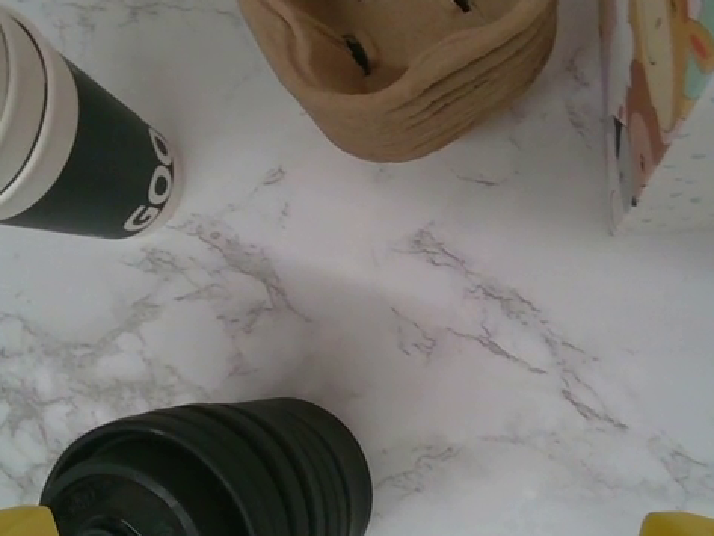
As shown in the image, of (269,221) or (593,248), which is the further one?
(269,221)

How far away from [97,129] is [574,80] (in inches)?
8.27

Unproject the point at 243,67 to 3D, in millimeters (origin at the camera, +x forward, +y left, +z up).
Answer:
(327, 61, 108)

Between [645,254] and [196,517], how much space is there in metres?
0.206

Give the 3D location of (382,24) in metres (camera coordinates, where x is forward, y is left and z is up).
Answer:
(0.257, -0.011, 0.102)

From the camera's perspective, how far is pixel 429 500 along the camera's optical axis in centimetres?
26.5

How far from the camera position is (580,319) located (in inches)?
10.19

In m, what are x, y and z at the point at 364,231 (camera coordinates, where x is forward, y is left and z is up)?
(0.293, -0.004, 0.017)

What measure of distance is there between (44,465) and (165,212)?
163mm

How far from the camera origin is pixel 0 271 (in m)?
0.358

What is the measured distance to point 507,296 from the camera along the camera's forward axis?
0.269 meters

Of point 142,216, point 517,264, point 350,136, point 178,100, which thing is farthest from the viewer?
point 178,100

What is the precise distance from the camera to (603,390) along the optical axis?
0.252 metres

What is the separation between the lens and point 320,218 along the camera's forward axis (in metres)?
0.301

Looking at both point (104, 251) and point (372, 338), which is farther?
point (104, 251)

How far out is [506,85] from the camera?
0.225 meters

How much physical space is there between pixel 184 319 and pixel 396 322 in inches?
4.57

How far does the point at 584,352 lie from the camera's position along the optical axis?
256mm

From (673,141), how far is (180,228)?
0.812ft

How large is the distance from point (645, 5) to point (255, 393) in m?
0.229

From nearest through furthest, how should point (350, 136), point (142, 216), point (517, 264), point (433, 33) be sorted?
point (350, 136) → point (433, 33) → point (517, 264) → point (142, 216)

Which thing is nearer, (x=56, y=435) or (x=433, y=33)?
(x=433, y=33)

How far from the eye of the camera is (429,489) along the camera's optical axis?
0.266 metres
